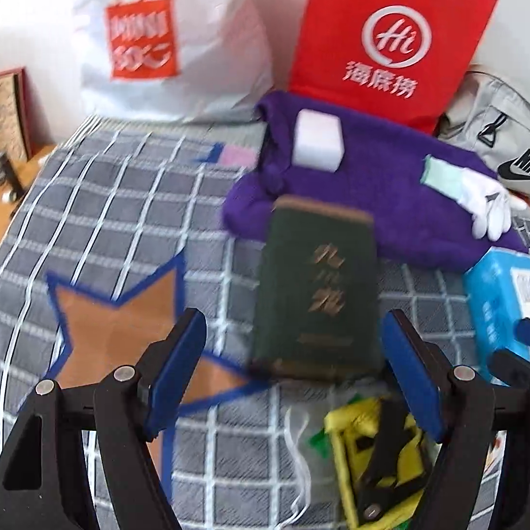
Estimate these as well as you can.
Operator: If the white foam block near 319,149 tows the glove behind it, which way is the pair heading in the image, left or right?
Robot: left
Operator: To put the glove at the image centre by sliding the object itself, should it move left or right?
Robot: left
